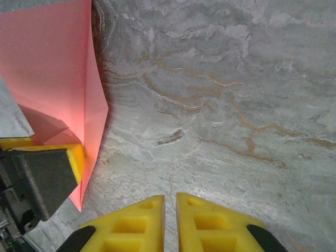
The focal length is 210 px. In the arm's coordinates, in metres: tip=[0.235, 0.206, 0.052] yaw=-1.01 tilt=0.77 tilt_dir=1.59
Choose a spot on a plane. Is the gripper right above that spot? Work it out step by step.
Plane: at (52, 68)
Going straight down, the gripper lands at: (211, 180)
Offset right in the image ≈ -0.135 m
Offset up in the image ≈ 0.081 m
Image right, in the arm's axes = (cos(yaw), sin(yaw)) = (cos(-1.01), sin(-1.01)) = (0.532, -0.847)
Image up, in the arm's axes = (-sin(yaw), cos(yaw)) = (0.847, 0.532)
Move = offset right × image right + offset up × image up = -0.135 × (0.532, -0.847) + 0.081 × (0.847, 0.532) = (-0.003, 0.157) m
New position = tip + move = (0.235, 0.206) + (-0.003, 0.157) = (0.232, 0.363) m
Distance to move = √((-0.003)² + 0.157²) = 0.157 m
Lined up (within 0.02 m)? 0.157 ≥ 0.02, so no
